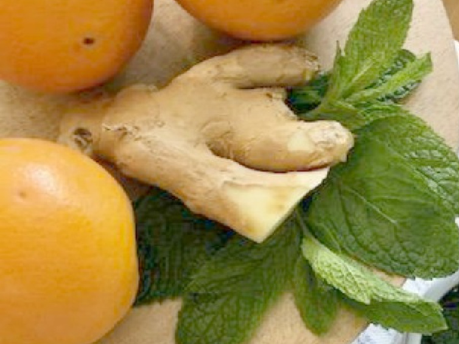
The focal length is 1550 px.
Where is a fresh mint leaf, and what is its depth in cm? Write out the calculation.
Pixel: (394, 200)
Edges: (394, 114), (398, 273)
Span in the image = sqrt((398 - 394)^2 + (273 - 114)^2) = 159 px
Actual span: about 6.3 cm
Distance from the camera = focal length * actual span / span in the image = 1550 * 6.3 / 159 = 61.4 cm
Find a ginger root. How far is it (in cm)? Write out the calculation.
Pixel: (217, 137)
Edges: (61, 126), (352, 143)
Span in the image = sqrt((352 - 61)^2 + (143 - 126)^2) = 291 px
Actual span: about 11.3 cm
Distance from the camera = focal length * actual span / span in the image = 1550 * 11.3 / 291 = 60.2 cm
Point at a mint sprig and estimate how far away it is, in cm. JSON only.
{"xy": [334, 218], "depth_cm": 61.6}
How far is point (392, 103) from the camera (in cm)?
61.3
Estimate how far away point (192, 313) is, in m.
0.606
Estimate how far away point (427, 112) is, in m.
0.625
